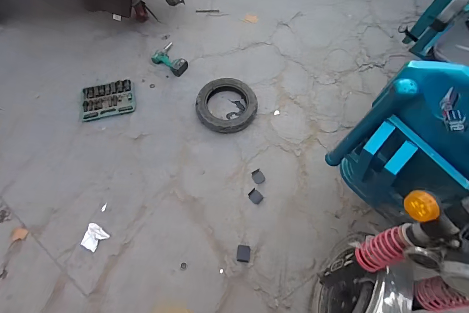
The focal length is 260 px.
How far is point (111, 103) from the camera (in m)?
1.638
